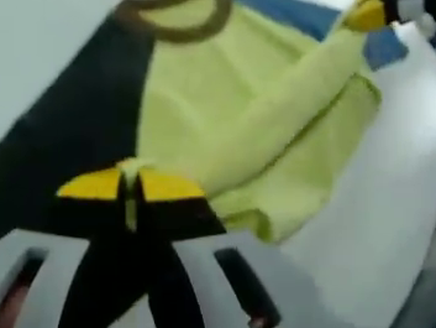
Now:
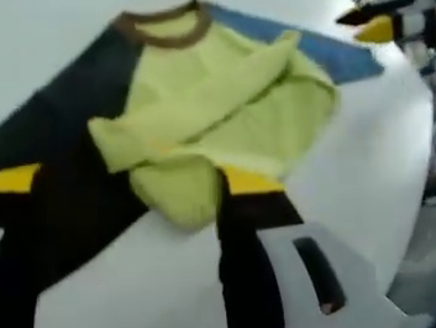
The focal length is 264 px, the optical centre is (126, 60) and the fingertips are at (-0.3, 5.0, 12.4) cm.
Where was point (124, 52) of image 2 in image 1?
[131, 50]
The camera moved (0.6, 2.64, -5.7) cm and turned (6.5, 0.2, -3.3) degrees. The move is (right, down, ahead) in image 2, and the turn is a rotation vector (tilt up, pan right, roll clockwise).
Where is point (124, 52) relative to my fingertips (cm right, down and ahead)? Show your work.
Match in image 1: (131, 50)
Lens distortion: small
With the camera's turn undone = (131, 50) rotated by (-6.5, -0.2, 3.3) degrees = (130, 80)
Parallax in y = 80 - 52 = 28 px
Pixels from centre = 80 - 60 = 20 px
Depth = (focal length * move down - pixels from centre * move ahead) / parallax = (264 * 2.64 - 20 * (-5.7)) / 28 = (696.96 - (-114)) / 28 = 810.96 / 28 = 29.0 cm
Right of the camera = (x - centre x) * depth / focal length = (124 - 126) * 29.0 / 264 = -0.2 cm
Down from the camera = (y - centre y) * depth / focal length = (52 - 60) * 29.0 / 264 = -0.9 cm
From the fingertips = (right, down, depth) - fingertips = (-0.2, -0.9, 29.0) - (-0.3, 5.0, 12.4) = (0.1, -5.9, 16.6) cm
If I closed now, would that point be between the fingertips? no
